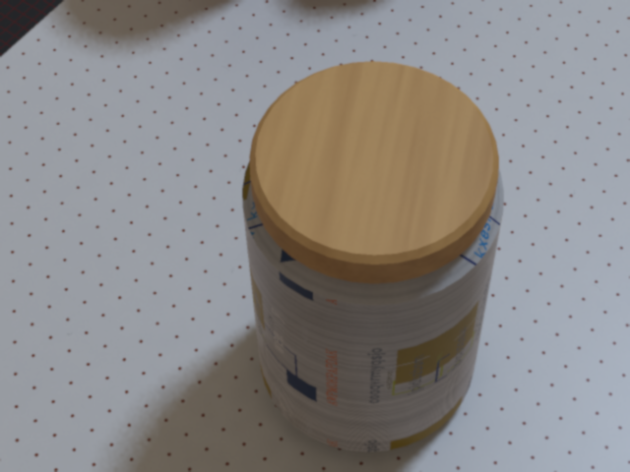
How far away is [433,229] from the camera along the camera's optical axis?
0.397m

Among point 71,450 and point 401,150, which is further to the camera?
point 71,450

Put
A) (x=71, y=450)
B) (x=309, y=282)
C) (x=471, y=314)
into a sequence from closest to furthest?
1. (x=309, y=282)
2. (x=471, y=314)
3. (x=71, y=450)

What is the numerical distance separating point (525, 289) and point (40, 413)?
19.5 cm

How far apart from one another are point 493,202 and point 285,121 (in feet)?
0.225

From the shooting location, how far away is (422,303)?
41.1 centimetres

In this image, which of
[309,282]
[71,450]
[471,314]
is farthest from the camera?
[71,450]

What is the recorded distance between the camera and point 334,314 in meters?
0.416

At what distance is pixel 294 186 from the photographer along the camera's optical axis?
406 millimetres

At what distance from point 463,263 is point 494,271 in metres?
0.138

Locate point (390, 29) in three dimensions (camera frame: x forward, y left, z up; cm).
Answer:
(61.6, -3.4, 9.4)

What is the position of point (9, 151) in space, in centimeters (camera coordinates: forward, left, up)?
(58.3, 13.1, 3.6)

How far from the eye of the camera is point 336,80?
1.403 ft

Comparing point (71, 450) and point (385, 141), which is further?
point (71, 450)

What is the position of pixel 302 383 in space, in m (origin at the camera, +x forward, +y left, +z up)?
(0.469, 0.004, -0.051)

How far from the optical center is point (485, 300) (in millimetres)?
458

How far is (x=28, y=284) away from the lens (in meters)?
0.547

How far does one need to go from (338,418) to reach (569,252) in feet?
0.436

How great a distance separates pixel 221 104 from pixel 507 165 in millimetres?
127

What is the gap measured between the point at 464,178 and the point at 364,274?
0.042 meters

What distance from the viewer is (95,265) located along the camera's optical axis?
55.1 centimetres

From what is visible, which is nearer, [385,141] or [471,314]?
[385,141]

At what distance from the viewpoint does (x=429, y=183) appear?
0.406m
